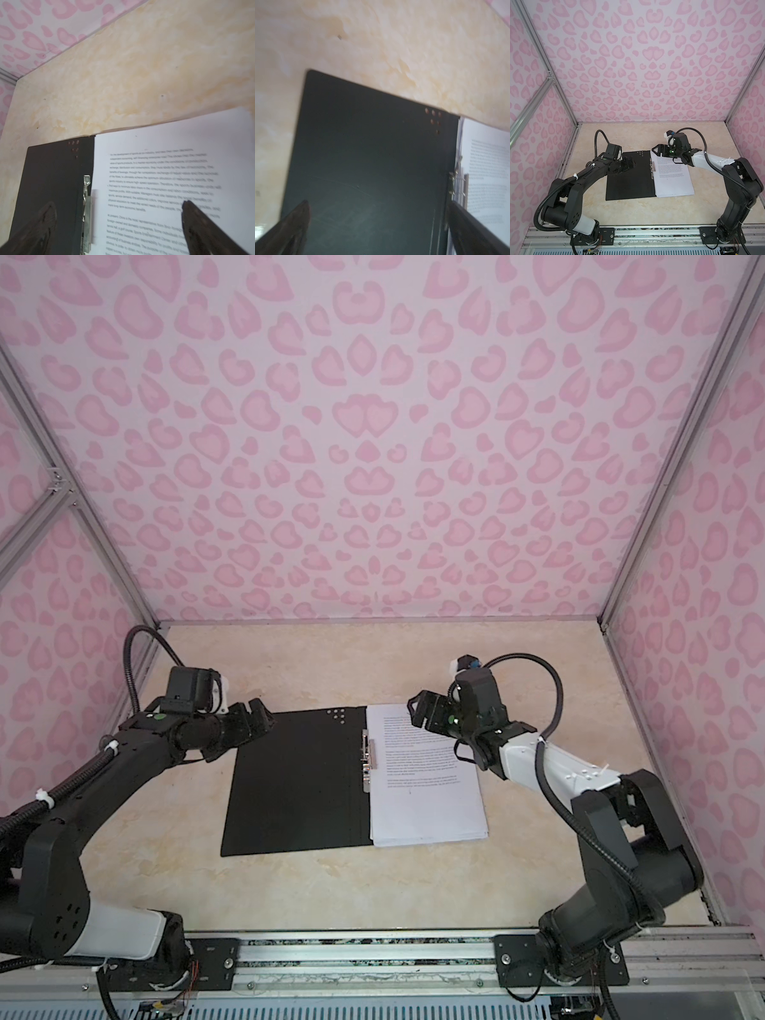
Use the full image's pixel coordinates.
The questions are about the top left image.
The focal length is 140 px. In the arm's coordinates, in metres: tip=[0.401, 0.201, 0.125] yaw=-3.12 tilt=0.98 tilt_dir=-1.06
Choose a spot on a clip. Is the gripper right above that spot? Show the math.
Clip: pixel (86, 198)
Going straight down, the gripper lands at: (166, 196)
Error right in the image ~ -0.137 m
Error up in the image ~ -0.008 m
Image right, in the arm's axes = (cos(yaw), sin(yaw)) = (cos(-3.12), sin(-3.12)) = (-1.000, -0.022)
Image up, in the arm's axes = (-sin(yaw), cos(yaw)) = (0.022, -1.000)
Move = error right * image right + error up * image up = -0.137 * (-1.000, -0.022) + (-0.008) * (0.022, -1.000) = (0.137, 0.011) m
New position = tip + move = (0.401, 0.201) + (0.137, 0.011) = (0.538, 0.212) m
Length of the move = sqrt(0.137**2 + 0.011**2) = 0.137 m
Lined up (within 0.02 m)? 0.137 >= 0.02, so no
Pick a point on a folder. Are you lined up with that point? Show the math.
Folder: pixel (52, 176)
Going straight down, the gripper lands at: (166, 196)
Error right in the image ~ -0.250 m
Error up in the image ~ 0.029 m
Image right, in the arm's axes = (cos(yaw), sin(yaw)) = (cos(-3.12), sin(-3.12)) = (-1.000, -0.022)
Image up, in the arm's axes = (-sin(yaw), cos(yaw)) = (0.022, -1.000)
Move = error right * image right + error up * image up = -0.250 * (-1.000, -0.022) + 0.029 * (0.022, -1.000) = (0.251, -0.024) m
New position = tip + move = (0.401, 0.201) + (0.251, -0.024) = (0.652, 0.177) m
Length of the move = sqrt(0.251**2 + (-0.024)**2) = 0.252 m
Lined up (within 0.02 m)? 0.252 >= 0.02, so no
